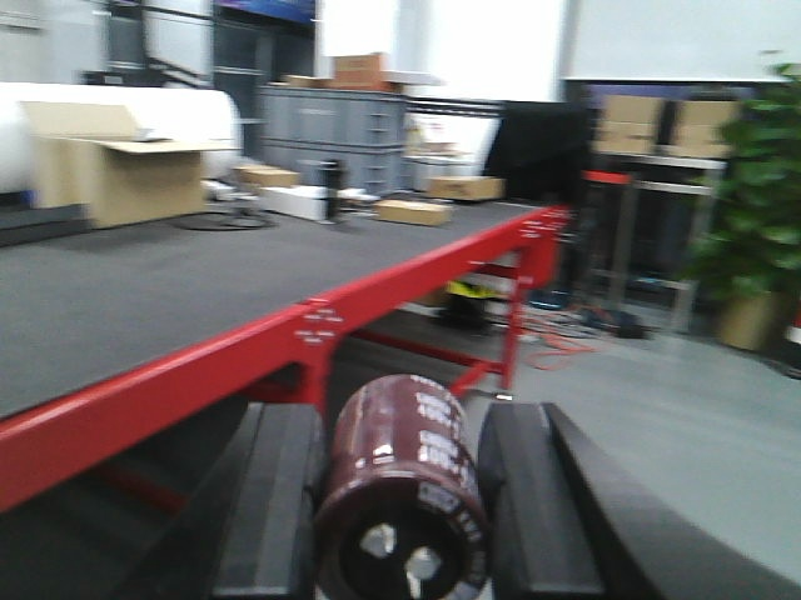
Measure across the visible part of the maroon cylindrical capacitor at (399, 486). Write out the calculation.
Actual size ≈ 2.5 cm
Opposite edges: (323, 486), (477, 486)
Apparent size = 477 − 323 = 154 px
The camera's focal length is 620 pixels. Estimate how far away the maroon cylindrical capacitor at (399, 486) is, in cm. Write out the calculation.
Depth = focal length × actual size / apparent size = 620 × 2.5 / 154 = 10.1 cm
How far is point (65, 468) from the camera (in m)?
0.762
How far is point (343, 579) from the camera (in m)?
0.097
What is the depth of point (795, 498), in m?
2.644
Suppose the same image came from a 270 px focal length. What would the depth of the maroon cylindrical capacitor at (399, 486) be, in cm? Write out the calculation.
Depth = focal length × actual size / apparent size = 270 × 2.5 / 154 = 4.4 cm
